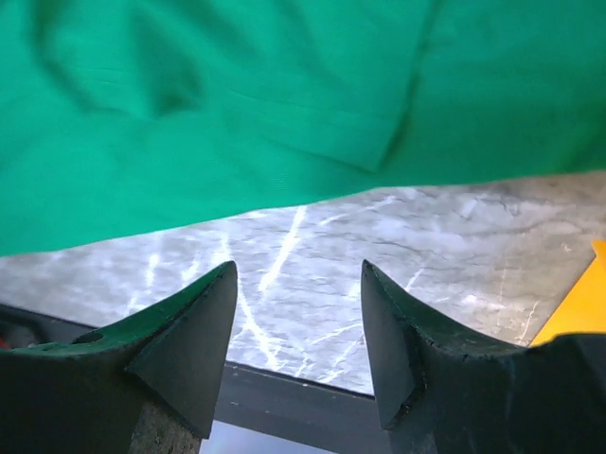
In camera coordinates, pixel (468, 40) has a depth of thirteen centimetres.
In camera coordinates, the green hem at pixel (237, 95) has a depth of seventeen centimetres.
In camera coordinates, the black rail at pixel (303, 397) has a depth of thirty-three centimetres.
